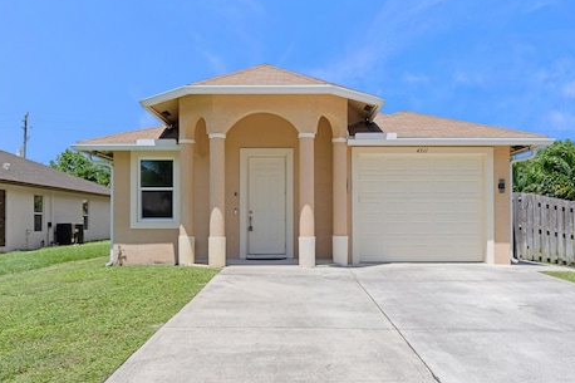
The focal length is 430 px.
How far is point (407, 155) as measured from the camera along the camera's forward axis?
1083 cm

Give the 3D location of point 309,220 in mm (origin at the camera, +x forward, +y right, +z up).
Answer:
(9719, 505, -655)

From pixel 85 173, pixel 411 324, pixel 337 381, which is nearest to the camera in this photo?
pixel 337 381

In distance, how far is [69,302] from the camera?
648cm

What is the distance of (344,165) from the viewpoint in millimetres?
10138

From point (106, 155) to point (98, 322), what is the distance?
7.29 meters

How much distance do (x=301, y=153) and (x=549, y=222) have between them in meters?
6.99

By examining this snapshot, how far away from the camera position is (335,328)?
5055 mm

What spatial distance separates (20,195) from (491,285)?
18742 mm

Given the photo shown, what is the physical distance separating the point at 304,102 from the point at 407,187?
342cm

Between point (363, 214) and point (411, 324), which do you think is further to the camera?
point (363, 214)

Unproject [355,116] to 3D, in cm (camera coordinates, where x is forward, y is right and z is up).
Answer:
(1185, 189, 207)

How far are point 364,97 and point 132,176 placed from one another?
19.9ft

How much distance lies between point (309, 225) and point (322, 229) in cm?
129

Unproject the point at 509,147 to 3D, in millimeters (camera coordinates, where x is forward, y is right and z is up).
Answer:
(10620, 5562, 1103)

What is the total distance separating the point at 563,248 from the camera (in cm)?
1094

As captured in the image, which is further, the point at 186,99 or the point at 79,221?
the point at 79,221

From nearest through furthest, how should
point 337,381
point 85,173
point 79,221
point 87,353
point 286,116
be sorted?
point 337,381, point 87,353, point 286,116, point 79,221, point 85,173

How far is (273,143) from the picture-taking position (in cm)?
1119

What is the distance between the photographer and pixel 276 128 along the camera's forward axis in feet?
36.7

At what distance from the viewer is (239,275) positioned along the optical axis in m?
8.73

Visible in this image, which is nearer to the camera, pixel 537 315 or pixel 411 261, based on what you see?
pixel 537 315

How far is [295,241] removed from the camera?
1101 centimetres
